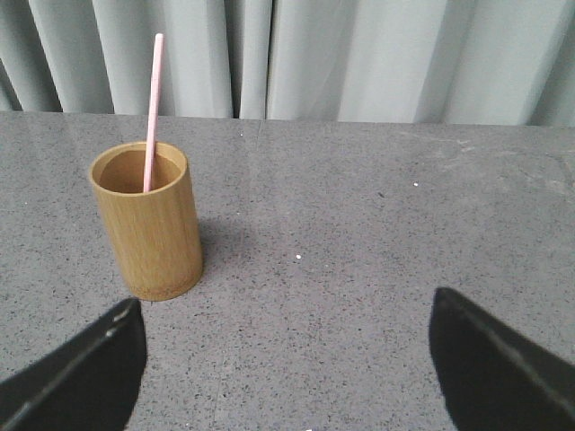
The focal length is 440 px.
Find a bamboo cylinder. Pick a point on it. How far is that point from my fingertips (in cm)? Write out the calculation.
Where the fingertips would meet: pixel (295, 326), depth ≈ 11.7 cm
Bamboo cylinder: pixel (153, 231), depth ≈ 36.0 cm
Forward = object depth - fingertip depth = 36.0 - 11.7 = 24.3 cm
Right of the fingertips ≈ -11.0 cm
Down from the fingertips ≈ -1.1 cm
Total distance = sqrt(forward^2 + right^2 + down^2) = sqrt(24.3^2 + (-11.0)^2 + (-1.1)^2) = 26.7 cm
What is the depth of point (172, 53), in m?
0.661
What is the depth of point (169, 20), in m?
0.629
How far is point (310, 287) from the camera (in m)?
0.438
